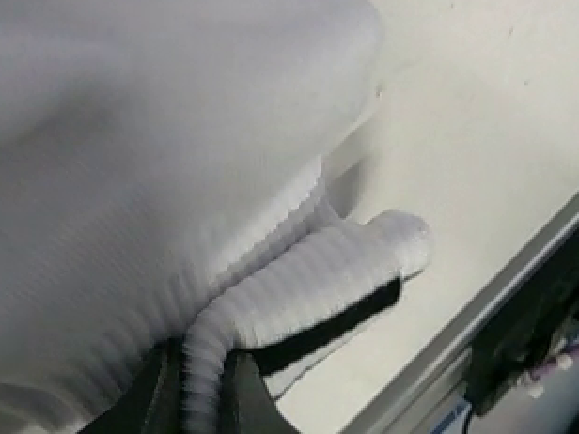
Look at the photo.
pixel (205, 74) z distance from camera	0.121 m.
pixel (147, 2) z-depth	0.110 m.
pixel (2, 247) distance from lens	0.108 m.
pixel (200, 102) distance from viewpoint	0.122 m.
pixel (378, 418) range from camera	0.281 m.
